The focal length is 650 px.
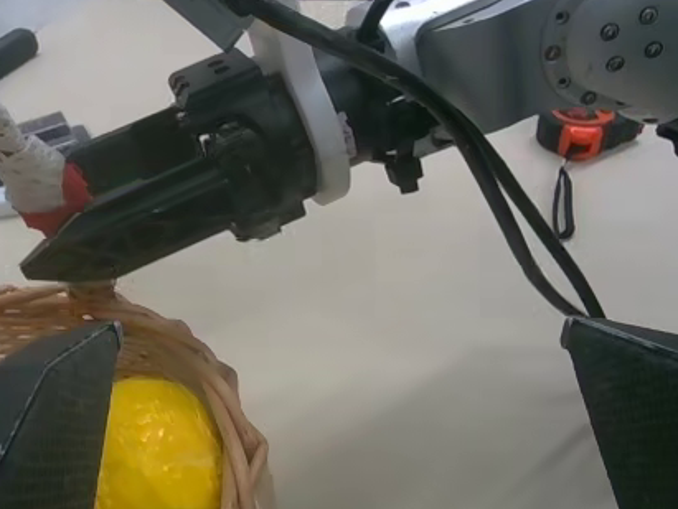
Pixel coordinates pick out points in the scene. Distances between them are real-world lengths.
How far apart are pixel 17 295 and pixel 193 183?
0.333 ft

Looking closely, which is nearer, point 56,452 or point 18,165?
point 56,452

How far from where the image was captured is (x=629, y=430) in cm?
9.0

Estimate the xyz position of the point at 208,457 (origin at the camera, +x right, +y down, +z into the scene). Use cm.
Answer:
(-4.2, 6.6, 20.6)

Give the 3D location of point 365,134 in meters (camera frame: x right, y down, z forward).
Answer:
(0.009, -0.041, 0.230)

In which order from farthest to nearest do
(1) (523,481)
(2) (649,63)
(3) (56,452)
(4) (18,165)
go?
(1) (523,481) → (2) (649,63) → (4) (18,165) → (3) (56,452)

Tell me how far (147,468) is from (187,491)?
1.6cm

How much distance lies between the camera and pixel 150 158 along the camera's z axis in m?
0.22

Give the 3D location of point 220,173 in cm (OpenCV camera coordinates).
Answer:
(-3.7, -2.5, 20.4)

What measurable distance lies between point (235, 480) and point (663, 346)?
14.1cm

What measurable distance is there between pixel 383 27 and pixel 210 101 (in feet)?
0.21

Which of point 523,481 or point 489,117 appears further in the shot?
point 523,481

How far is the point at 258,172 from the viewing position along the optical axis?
20.8 centimetres

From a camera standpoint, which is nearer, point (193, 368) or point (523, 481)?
point (193, 368)

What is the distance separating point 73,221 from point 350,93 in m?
0.10

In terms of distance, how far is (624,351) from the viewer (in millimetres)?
91

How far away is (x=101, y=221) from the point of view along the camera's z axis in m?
0.20

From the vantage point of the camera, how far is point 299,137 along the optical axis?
8.31 inches

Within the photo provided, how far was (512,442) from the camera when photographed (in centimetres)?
31.4

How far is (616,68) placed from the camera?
23.3cm

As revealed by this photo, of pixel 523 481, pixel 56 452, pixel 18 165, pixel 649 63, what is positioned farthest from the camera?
pixel 523 481

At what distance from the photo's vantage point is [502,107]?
238 millimetres

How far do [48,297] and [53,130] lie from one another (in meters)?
0.35
